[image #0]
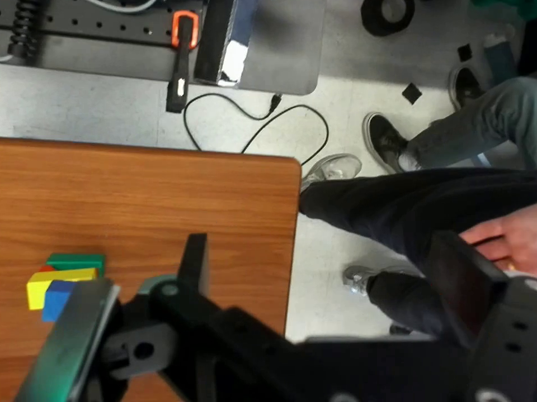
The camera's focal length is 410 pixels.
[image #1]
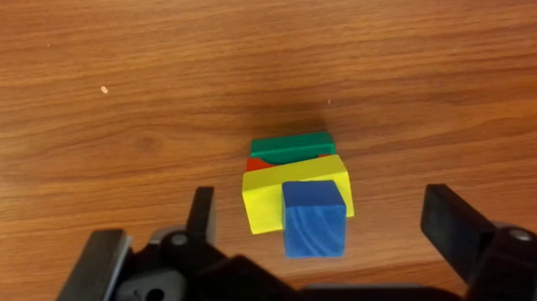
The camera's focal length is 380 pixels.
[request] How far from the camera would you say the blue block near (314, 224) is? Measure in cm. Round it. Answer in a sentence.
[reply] It's 18 cm away.
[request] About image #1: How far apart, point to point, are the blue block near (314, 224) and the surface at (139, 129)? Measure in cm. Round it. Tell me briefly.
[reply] About 17 cm.
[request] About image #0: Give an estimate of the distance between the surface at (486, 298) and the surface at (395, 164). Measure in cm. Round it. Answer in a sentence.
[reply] I'd say 126 cm.
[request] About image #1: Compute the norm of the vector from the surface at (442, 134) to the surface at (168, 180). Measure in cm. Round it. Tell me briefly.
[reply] Looks like 21 cm.
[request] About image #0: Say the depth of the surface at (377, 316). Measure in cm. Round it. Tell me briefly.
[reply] Depth: 149 cm.
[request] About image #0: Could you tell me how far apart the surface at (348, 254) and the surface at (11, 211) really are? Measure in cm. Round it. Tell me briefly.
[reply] Looks like 113 cm.
